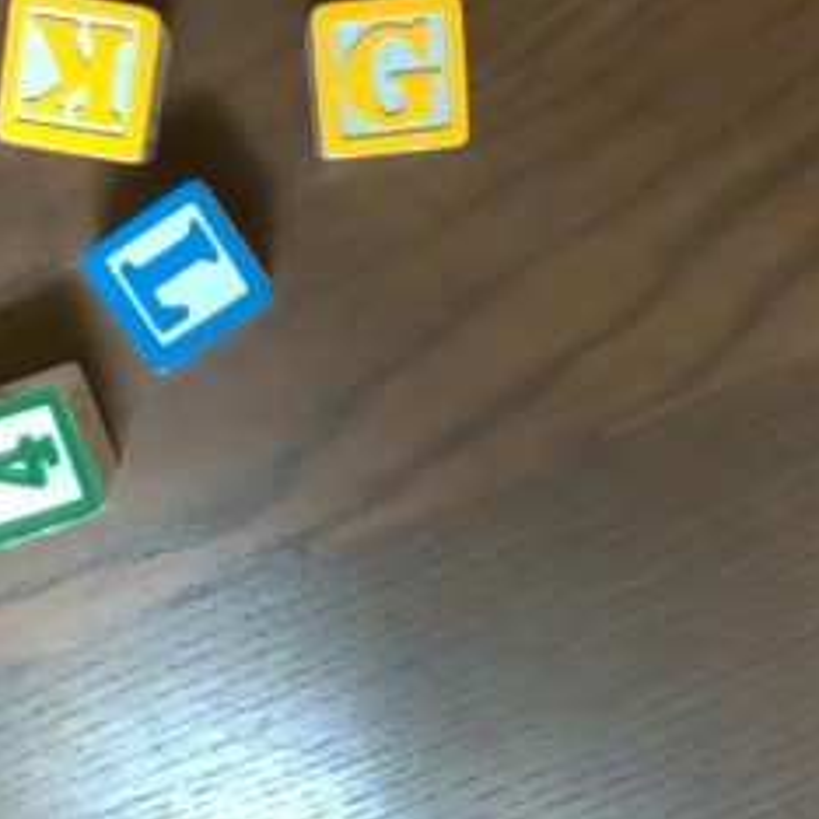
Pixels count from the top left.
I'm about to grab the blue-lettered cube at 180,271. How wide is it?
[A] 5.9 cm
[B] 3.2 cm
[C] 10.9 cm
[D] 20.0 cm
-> B
